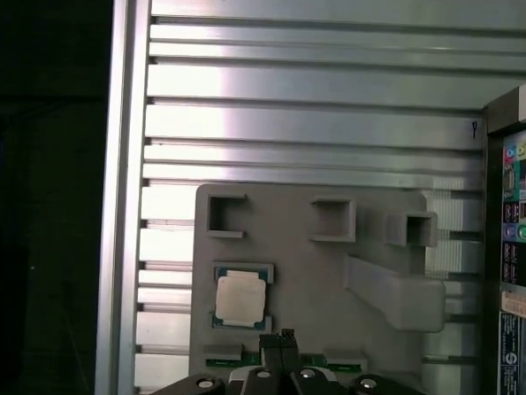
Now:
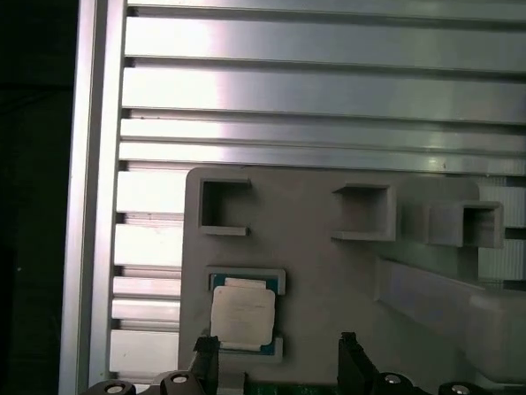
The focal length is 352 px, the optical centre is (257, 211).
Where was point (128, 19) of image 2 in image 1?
[150, 66]
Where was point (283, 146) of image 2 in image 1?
[272, 167]
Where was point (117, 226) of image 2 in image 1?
[141, 230]
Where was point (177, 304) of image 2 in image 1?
[188, 291]
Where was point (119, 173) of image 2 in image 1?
[143, 188]
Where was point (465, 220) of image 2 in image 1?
[408, 226]
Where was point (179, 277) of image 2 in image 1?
[190, 270]
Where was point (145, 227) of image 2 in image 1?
[163, 230]
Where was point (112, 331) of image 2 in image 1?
[138, 313]
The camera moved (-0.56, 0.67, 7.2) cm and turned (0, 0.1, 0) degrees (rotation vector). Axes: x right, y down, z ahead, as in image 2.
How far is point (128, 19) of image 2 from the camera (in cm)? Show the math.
Same point in image 1: (150, 66)
Lens distortion: small
Corrected for the turn = (150, 66) rotated by (0, -0.1, 0) degrees = (149, 66)
Shift in y = 66 - 19 = 47 px
Pixels from centre = 66 - 211 = -145 px
Depth = (focal length × move down - pixels from centre × move ahead) / shift = (352 × 0.67 - (-145) × 7.2) / 47 = (235.84 - (-1044)) / 47 = 1279.84 / 47 = 27.2 cm
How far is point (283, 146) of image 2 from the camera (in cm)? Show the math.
Same point in image 1: (272, 167)
Lens distortion: small
Corrected for the turn = (272, 167) rotated by (0, -0.1, 0) degrees = (271, 167)
Shift in y = 167 - 146 = 21 px
Pixels from centre = 167 - 211 = -44 px
Depth = (focal length × move down - pixels from centre × move ahead) / shift = (352 × 0.67 - (-44) × 7.2) / 21 = (235.84 - (-316.8)) / 21 = 552.64 / 21 = 26.3 cm
